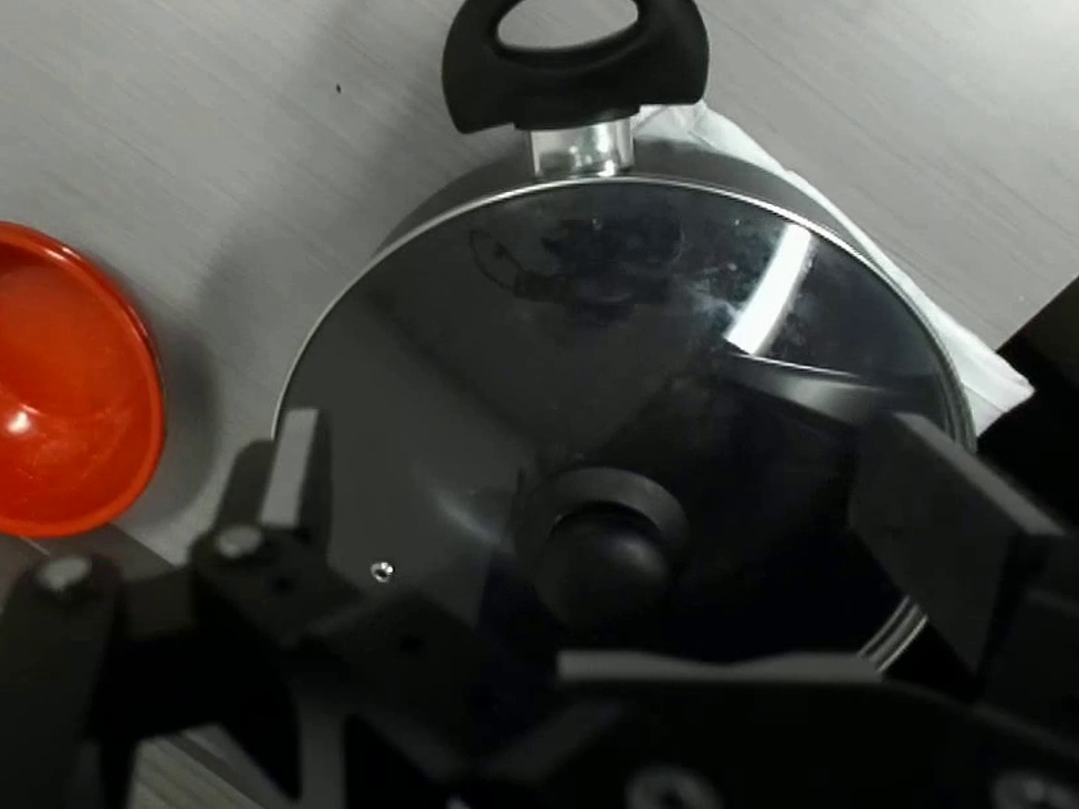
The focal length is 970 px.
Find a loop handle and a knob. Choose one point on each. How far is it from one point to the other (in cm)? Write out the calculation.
Loop handle: at (571, 88), depth ≈ 30.2 cm
Knob: at (605, 545), depth ≈ 30.5 cm
Offset across the image ≈ 14.4 cm
Depth offset = 30.5 − 30.2 = 0.3 cm
Straight-line distance = √(offset across the image² + depth offset²) = √(14.4² + 0.3²) = 14.4 cm
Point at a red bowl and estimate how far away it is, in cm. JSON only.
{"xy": [5, 375], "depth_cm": 50.9}
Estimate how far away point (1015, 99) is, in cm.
39.1
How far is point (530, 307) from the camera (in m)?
0.317
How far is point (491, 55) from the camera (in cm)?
30.3
